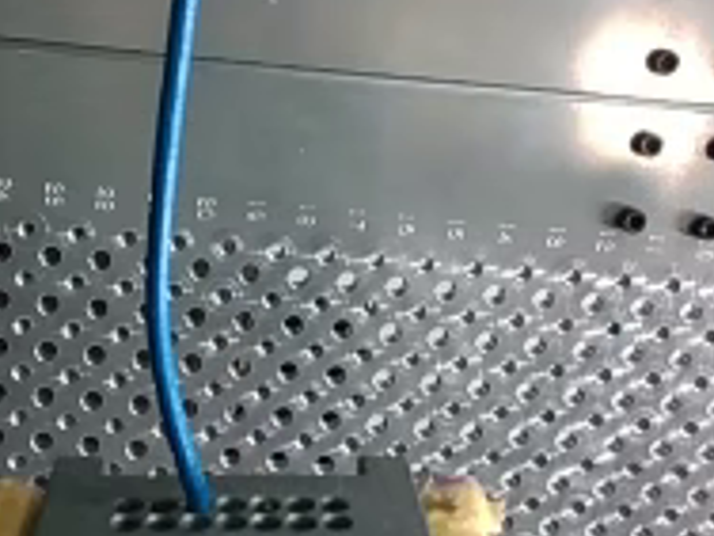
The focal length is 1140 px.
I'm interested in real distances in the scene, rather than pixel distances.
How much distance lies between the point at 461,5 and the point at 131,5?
0.404ft

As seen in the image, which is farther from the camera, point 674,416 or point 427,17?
point 674,416

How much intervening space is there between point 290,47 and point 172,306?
0.362 ft

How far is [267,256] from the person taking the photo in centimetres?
45.7

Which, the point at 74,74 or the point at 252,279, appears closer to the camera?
the point at 74,74

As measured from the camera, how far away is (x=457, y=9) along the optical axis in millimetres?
444

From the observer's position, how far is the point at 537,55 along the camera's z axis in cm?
45.1

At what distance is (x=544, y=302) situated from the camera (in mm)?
478

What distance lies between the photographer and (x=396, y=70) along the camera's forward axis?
44.6 cm

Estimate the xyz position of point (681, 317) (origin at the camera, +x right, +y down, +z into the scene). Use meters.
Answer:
(0.131, 0.021, 0.484)

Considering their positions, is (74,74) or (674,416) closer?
(74,74)

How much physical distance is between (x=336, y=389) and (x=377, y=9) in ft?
0.494

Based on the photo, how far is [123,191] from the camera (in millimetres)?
443

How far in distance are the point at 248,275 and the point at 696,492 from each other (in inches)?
8.47

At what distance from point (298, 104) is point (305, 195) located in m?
0.035

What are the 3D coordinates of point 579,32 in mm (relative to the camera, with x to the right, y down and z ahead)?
(82, -88, 451)

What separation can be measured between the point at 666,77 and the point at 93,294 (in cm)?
23.6

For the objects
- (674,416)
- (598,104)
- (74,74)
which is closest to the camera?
(74,74)

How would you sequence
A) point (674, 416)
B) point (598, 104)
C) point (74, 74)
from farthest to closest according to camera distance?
point (674, 416), point (598, 104), point (74, 74)

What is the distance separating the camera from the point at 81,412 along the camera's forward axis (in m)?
0.461

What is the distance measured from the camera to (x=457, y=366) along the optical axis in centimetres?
47.9

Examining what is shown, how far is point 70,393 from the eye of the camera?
45.9 centimetres

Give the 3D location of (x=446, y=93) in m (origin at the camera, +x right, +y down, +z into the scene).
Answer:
(0.033, -0.066, 0.450)
